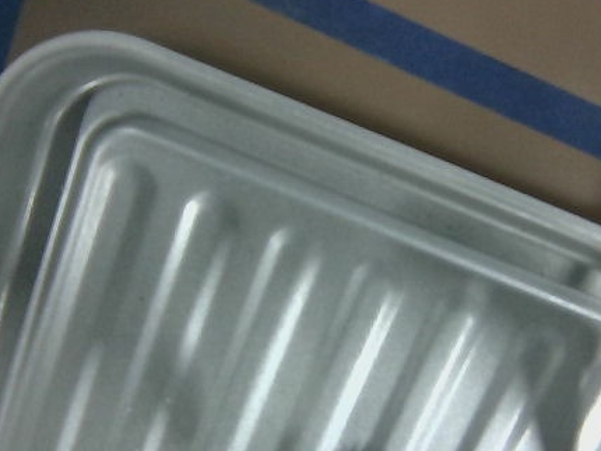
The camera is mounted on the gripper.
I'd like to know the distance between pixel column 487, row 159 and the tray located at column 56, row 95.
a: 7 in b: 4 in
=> b
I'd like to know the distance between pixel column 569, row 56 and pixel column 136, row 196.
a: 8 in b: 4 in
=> b
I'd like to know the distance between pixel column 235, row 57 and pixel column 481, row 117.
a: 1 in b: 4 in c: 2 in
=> c
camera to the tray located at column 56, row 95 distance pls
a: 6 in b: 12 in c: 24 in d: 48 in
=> a
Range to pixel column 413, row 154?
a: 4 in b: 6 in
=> b
